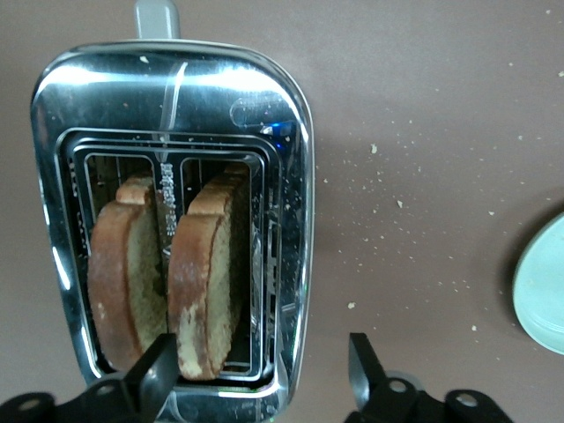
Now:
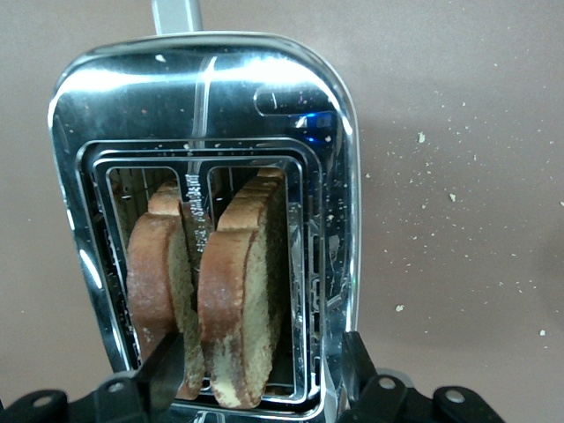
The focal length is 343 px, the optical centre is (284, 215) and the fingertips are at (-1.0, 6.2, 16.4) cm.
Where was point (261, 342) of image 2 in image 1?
[222, 319]
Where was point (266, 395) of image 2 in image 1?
[224, 372]
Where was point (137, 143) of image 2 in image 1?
[117, 133]
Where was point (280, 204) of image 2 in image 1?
[244, 199]
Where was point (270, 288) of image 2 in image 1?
[232, 273]
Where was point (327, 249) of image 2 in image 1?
[284, 235]
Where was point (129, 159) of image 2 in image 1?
[108, 147]
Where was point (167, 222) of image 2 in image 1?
[131, 209]
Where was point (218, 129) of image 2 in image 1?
[193, 125]
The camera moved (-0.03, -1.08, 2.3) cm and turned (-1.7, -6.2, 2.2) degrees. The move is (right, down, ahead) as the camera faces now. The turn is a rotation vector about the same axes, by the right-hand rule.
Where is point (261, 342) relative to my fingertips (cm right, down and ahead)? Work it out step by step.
Match in image 1: (222, 319)
Lens distortion: small
Without the rotation = (222, 319) rotated by (1.7, 6.2, -2.2) degrees = (264, 308)
Parallax in y = 308 - 342 = -34 px
Pixels from centre = 308 - 215 = 93 px
Depth = (focal length · move down - pixels from centre · move ahead) / parallax = (343 · (-1.08) - 93 · 2.3) / (-34) = (-370.44 - 213.9) / (-34) = -584.34 / (-34) = 17.2 cm
Right of the camera = (x - centre x) · depth / focal length = (261 - 284) · 17.2 / 343 = -1.2 cm
Down from the camera = (y - centre y) · depth / focal length = (342 - 215) · 17.2 / 343 = 6.4 cm
From the fingertips = (right, down, depth) - fingertips = (-1.2, 6.4, 17.2) - (-1.0, 6.2, 16.4) = (-0.2, 0.2, 0.8) cm
Between the fingers? maybe
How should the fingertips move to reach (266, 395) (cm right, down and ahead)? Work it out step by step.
Match in image 1: (224, 372)
Lens distortion: small
Without the rotation = (224, 372) rotated by (1.7, 6.2, -2.2) degrees = (268, 359)
Parallax in y = 359 - 395 = -36 px
Pixels from centre = 359 - 215 = 144 px
Depth = (focal length · move down - pixels from centre · move ahead) / parallax = (343 · (-1.08) - 144 · 2.3) / (-36) = (-370.44 - 331.2) / (-36) = -701.64 / (-36) = 19.5 cm
Right of the camera = (x - centre x) · depth / focal length = (266 - 284) · 19.5 / 343 = -1.0 cm
Down from the camera = (y - centre y) · depth / focal length = (395 - 215) · 19.5 / 343 = 10.2 cm
From the fingertips = (right, down, depth) - fingertips = (-1.0, 10.2, 19.5) - (-1.0, 6.2, 16.4) = (0.0, 4.0, 3.1) cm
Between the fingers? no
